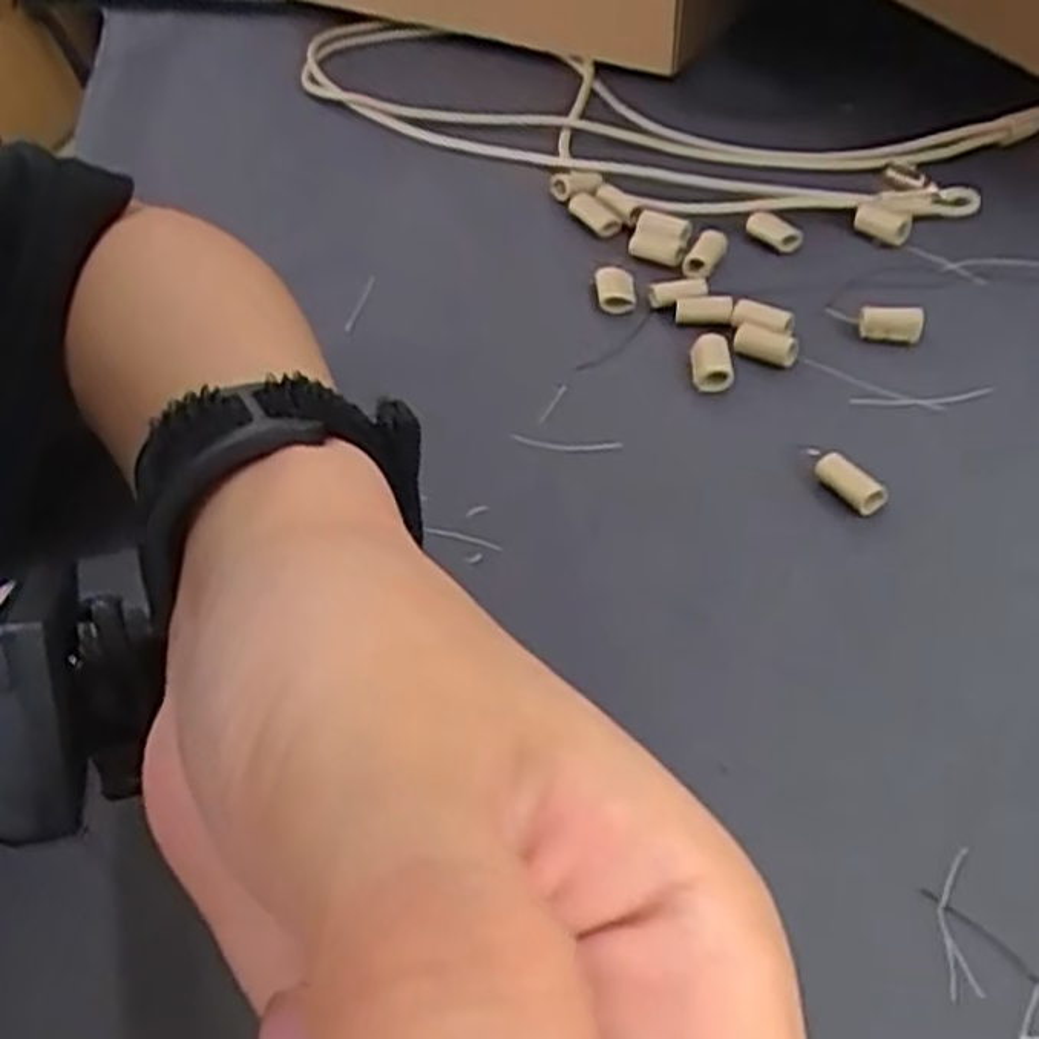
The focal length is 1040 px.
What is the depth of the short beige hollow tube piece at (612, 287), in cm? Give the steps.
Edges: (615, 266), (615, 315)
Real size ≈ 1.8 cm
Size in pixels = 315 − 266 = 49 px
Distance = focal length × real size / size in pixels = 1040 × 1.8 / 49 = 38.2 cm
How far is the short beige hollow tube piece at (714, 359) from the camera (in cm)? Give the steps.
Edges: (711, 332), (711, 394)
Real size ≈ 2.1 cm
Size in pixels = 394 − 332 = 62 px
Distance = focal length × real size / size in pixels = 1040 × 2.1 / 62 = 35.2 cm
